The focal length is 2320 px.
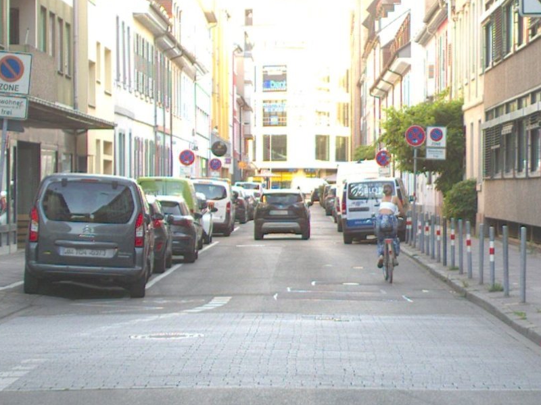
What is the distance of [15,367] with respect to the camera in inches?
791

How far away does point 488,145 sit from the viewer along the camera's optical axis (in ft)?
248

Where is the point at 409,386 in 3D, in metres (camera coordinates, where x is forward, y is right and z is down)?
(18.31, 1.10, 1.45)

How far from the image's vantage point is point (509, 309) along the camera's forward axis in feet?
98.8

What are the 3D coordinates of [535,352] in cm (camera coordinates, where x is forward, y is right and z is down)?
(2189, 251, 142)

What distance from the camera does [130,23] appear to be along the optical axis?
72612 millimetres

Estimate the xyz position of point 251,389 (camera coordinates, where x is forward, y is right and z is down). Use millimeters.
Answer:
(17715, -149, 1417)

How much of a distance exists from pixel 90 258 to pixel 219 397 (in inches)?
665

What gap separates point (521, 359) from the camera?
68.8 ft

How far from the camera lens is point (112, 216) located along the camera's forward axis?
33.8 metres

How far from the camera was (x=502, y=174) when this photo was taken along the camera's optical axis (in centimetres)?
6960

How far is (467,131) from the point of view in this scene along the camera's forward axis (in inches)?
2604

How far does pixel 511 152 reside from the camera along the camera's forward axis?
63182mm
